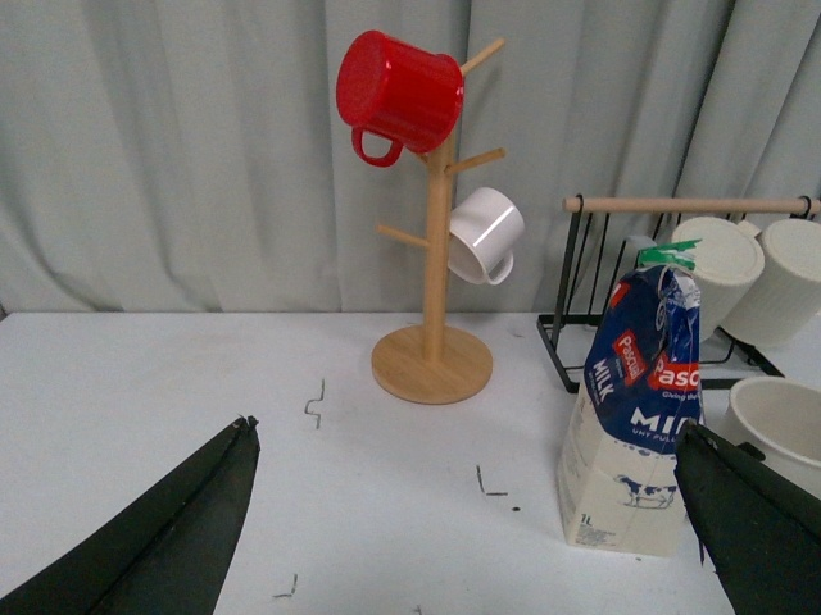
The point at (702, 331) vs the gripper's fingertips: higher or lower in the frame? higher
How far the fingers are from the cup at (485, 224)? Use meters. 0.387 metres
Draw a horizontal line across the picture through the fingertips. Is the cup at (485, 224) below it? no
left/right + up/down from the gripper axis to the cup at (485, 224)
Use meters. right by 0.060 metres and down by 0.093 metres
